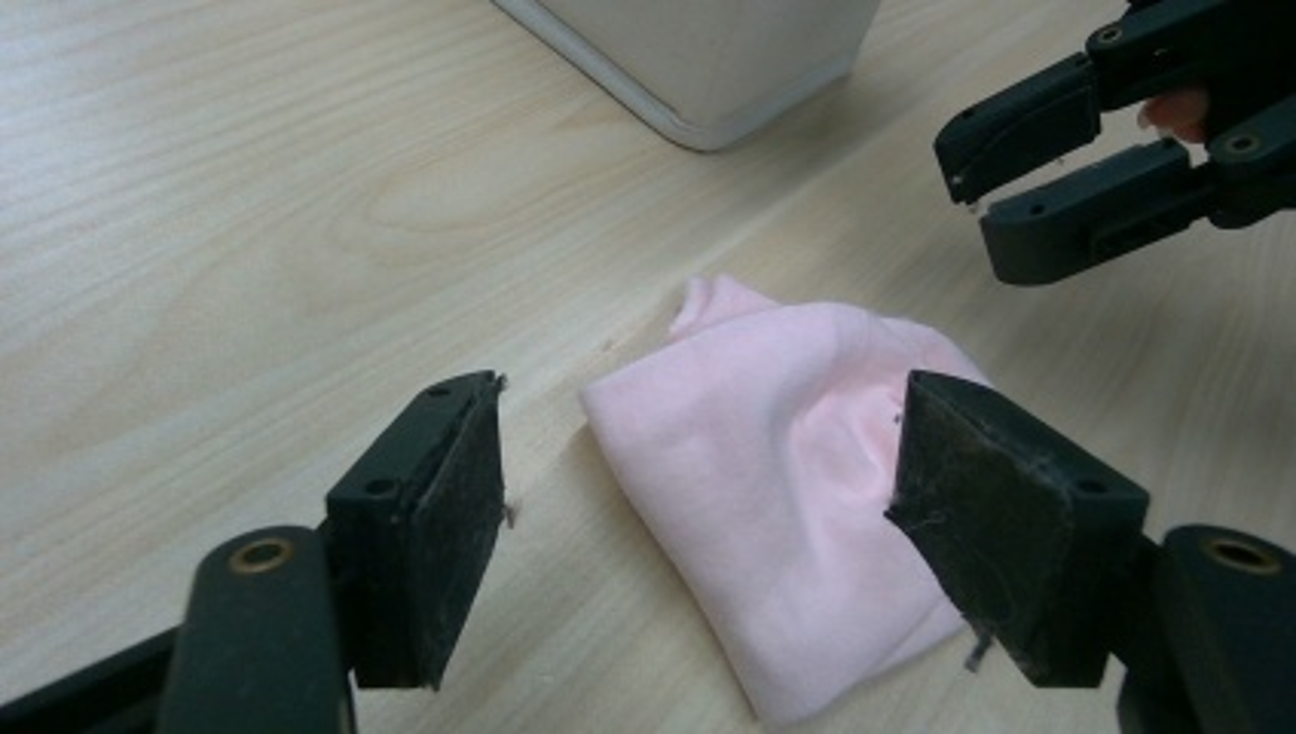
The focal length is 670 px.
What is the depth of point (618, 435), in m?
0.147
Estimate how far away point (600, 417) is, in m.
0.149
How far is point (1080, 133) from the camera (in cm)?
17.5
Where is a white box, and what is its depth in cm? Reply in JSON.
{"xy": [707, 65], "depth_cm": 19.8}
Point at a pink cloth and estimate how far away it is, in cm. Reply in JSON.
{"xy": [744, 423], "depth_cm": 14.9}
